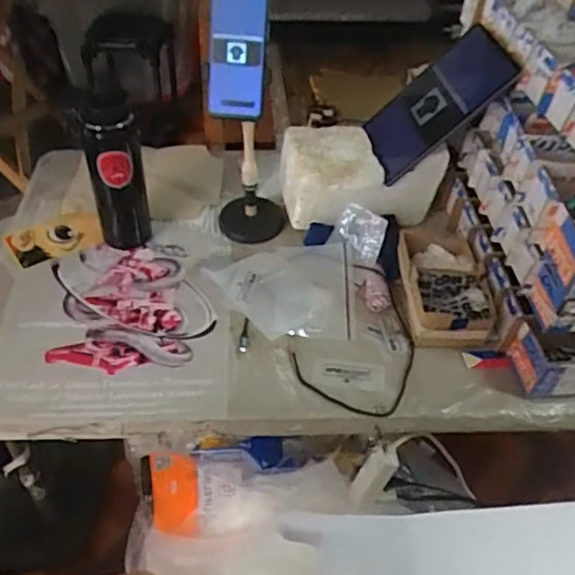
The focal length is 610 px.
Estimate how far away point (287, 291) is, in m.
0.900
